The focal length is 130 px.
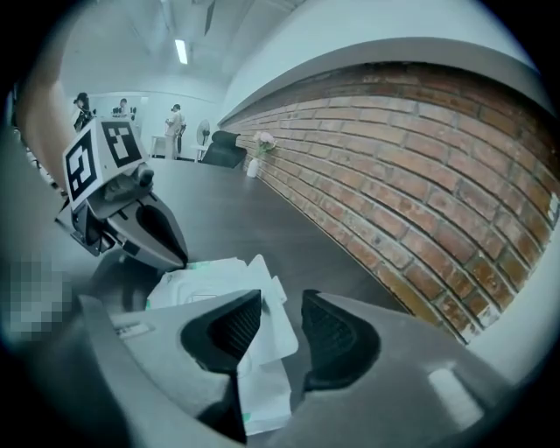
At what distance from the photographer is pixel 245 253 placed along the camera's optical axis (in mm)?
255

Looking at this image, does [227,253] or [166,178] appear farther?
[166,178]

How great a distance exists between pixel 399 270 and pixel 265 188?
686mm

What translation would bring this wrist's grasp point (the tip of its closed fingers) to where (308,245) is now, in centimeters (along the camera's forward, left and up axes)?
(25.2, -8.3, -0.8)

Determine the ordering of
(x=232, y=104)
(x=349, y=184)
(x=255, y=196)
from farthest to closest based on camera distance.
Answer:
(x=232, y=104), (x=255, y=196), (x=349, y=184)

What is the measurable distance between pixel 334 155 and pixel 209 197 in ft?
1.569

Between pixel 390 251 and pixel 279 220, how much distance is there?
1.146 feet

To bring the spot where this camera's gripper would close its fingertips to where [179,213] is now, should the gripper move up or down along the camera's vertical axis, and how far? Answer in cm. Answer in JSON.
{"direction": "up", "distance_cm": 7.7}

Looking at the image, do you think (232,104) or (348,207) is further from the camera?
(232,104)

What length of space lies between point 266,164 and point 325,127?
1.603 feet

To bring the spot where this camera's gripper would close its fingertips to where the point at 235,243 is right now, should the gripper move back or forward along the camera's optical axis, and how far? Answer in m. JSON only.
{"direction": "forward", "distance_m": 0.162}

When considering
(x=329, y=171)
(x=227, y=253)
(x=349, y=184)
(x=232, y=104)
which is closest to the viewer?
(x=227, y=253)

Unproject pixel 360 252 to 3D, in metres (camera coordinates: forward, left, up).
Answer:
(0.373, -0.247, -0.091)

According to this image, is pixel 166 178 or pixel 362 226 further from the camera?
pixel 166 178

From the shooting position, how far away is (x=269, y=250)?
0.943 ft

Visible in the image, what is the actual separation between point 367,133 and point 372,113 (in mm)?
81

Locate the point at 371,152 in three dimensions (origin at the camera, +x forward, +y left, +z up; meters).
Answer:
(0.337, -0.283, 0.222)

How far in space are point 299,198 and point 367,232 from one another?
0.333 meters

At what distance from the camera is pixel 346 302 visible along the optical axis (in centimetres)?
7.5

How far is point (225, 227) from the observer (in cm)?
30.5

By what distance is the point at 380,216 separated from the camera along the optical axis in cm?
32.6

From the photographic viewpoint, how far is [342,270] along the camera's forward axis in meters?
0.307

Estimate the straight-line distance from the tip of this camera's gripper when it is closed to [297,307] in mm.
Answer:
119

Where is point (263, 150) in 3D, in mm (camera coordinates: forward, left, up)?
(801, 115, 479)

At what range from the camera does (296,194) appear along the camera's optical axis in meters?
0.621

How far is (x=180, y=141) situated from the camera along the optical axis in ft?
9.172

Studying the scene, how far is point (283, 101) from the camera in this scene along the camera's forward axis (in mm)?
730
